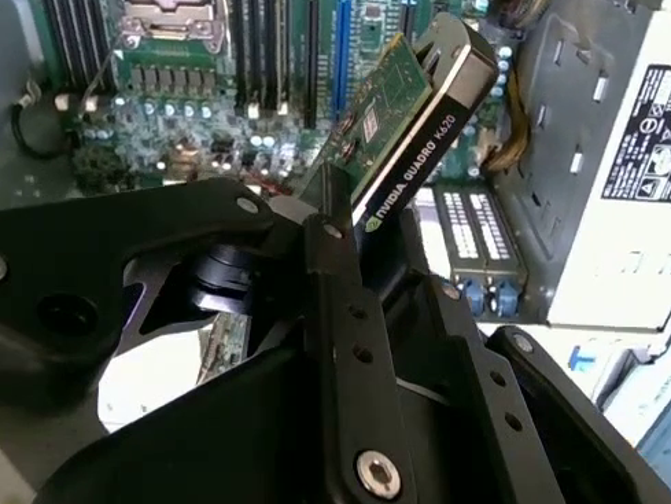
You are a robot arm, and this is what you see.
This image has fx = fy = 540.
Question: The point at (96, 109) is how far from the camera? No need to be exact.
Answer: 375 millimeters

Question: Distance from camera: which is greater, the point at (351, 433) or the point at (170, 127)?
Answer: the point at (170, 127)

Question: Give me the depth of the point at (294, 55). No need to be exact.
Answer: 362 millimeters

